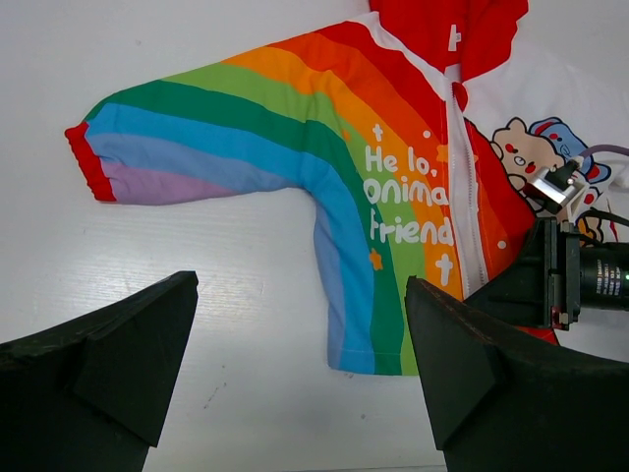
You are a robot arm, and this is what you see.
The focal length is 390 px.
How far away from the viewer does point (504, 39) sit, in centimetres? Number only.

46.8

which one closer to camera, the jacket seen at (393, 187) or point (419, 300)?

point (419, 300)

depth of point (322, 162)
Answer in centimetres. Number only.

37.8

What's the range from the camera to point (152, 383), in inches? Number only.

4.4

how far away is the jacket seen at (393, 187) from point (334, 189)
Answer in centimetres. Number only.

7.3

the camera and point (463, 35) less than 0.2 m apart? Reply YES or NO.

NO

